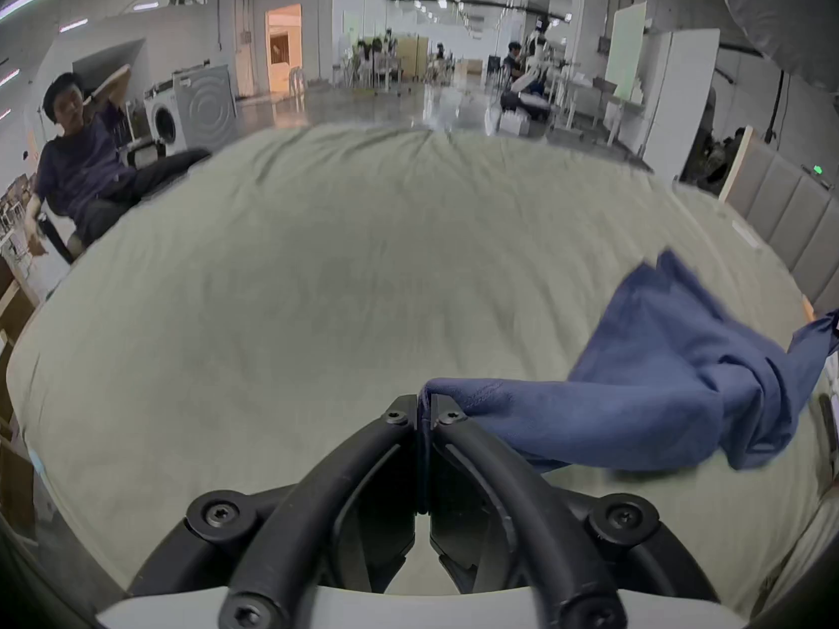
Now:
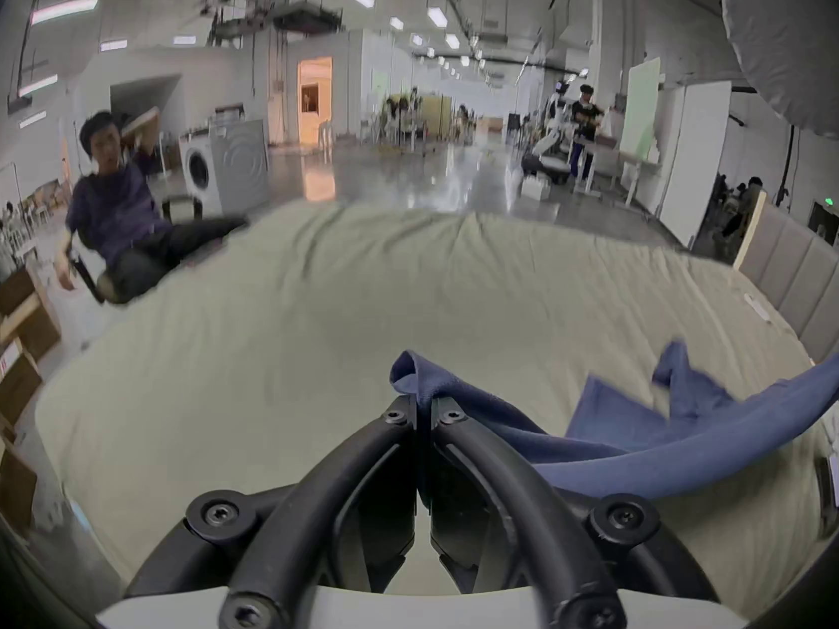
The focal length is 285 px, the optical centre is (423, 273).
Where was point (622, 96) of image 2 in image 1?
[606, 39]
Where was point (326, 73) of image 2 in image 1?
[295, 21]
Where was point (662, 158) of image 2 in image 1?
[645, 100]
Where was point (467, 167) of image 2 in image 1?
[445, 108]
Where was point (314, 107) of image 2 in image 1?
[284, 58]
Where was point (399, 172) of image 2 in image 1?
[374, 113]
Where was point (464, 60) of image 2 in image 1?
[442, 3]
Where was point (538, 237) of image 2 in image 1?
[511, 146]
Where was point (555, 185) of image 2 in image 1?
[535, 122]
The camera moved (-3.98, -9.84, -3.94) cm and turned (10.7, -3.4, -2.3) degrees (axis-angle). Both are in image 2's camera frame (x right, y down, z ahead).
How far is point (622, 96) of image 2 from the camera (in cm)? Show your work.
Same point in image 1: (606, 39)
Lens distortion: too large to triangulate
Depth ≈ 381.2 cm
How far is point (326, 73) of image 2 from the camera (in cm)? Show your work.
Same point in image 1: (295, 21)
Lens distortion: too large to triangulate
Depth ≈ 560.6 cm
